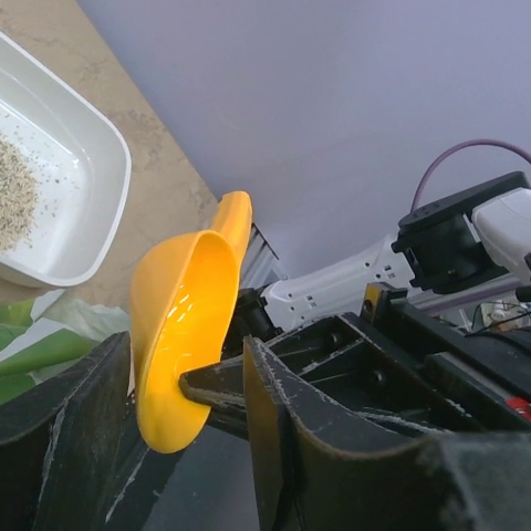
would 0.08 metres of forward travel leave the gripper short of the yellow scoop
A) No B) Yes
A
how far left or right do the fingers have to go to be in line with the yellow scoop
right: 0.003 metres
